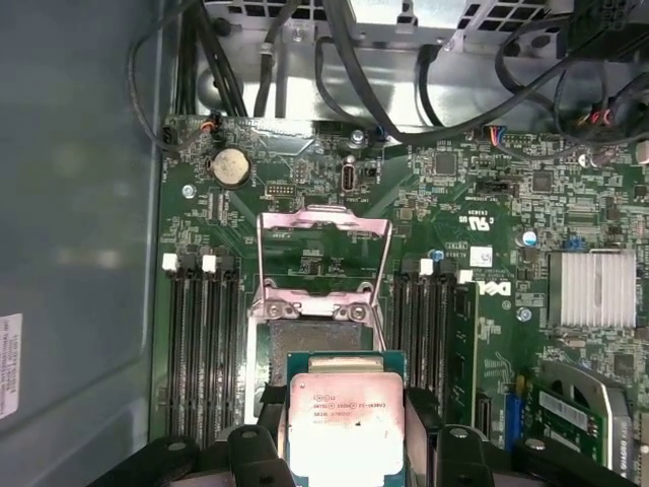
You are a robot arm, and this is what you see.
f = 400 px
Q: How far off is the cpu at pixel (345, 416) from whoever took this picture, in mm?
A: 149 millimetres
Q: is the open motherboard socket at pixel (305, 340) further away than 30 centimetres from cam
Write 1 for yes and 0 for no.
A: 0
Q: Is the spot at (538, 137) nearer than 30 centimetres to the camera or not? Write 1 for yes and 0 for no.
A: 1
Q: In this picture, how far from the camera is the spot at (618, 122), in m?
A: 0.238 metres
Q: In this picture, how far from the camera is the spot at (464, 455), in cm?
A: 9.6 centimetres
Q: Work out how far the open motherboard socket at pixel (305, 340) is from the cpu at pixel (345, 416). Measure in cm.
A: 7.8 centimetres
